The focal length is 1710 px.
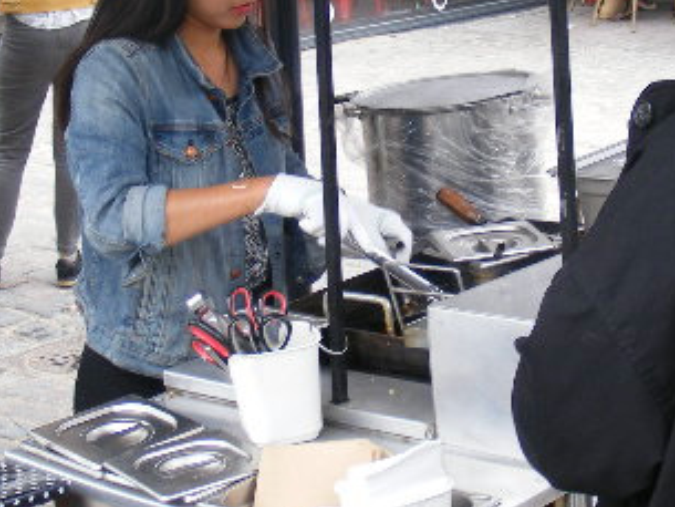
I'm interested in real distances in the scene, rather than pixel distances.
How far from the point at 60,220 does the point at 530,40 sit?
584cm

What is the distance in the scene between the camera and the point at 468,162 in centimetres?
339

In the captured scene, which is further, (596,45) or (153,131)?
(596,45)

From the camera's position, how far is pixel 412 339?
2.74m

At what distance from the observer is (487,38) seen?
11.8 metres

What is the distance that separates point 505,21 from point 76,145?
10.2 metres

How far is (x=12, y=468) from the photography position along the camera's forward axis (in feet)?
8.36

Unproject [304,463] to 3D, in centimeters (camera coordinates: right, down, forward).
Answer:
(-5, 29, 237)

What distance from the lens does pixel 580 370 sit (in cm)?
164

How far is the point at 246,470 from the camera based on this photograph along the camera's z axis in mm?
2453

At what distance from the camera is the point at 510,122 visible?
342 cm

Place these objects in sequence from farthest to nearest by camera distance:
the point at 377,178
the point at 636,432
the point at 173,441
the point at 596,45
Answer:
the point at 596,45 → the point at 377,178 → the point at 173,441 → the point at 636,432

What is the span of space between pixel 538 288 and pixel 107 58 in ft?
2.61

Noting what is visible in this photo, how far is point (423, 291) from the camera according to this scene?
2.76m

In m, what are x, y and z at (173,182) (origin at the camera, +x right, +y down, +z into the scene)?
(-0.27, -0.12, 2.80)

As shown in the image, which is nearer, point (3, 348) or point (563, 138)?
point (563, 138)

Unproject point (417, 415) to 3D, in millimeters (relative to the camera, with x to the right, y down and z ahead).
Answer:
(120, 243, 2571)

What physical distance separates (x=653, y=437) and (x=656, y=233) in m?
0.20

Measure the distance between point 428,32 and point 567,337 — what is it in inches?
422

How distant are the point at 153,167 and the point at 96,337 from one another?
12.4 inches

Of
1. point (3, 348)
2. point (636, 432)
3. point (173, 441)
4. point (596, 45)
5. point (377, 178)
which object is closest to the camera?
point (636, 432)

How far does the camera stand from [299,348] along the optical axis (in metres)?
2.49

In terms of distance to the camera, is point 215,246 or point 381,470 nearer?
point 381,470
